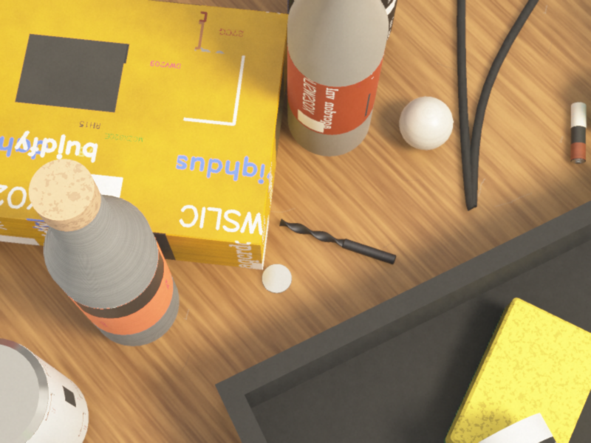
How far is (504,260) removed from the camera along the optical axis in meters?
0.608

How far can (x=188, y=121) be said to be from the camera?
64.9cm

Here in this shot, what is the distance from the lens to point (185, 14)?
673mm

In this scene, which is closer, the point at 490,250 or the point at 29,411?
the point at 29,411

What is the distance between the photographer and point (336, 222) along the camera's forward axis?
2.275ft

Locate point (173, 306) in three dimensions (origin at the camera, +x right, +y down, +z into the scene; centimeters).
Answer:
(-8.0, 5.6, 65.2)

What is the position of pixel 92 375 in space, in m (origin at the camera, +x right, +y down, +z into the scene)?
(-0.135, 0.103, 0.660)

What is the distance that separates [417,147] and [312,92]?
0.111m

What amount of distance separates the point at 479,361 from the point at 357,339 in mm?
110

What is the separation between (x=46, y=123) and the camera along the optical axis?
25.51 inches

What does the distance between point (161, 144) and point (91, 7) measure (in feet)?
0.369

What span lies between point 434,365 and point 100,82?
291 mm

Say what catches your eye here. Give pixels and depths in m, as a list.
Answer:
- coin (276,278): 0.679 m
- ball (425,123): 0.678 m

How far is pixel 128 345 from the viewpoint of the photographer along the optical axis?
666 millimetres

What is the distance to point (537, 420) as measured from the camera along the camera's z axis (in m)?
0.577

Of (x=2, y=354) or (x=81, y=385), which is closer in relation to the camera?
(x=2, y=354)

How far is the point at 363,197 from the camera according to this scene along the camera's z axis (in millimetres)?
699

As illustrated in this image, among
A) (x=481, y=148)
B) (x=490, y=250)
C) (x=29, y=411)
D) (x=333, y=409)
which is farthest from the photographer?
(x=481, y=148)
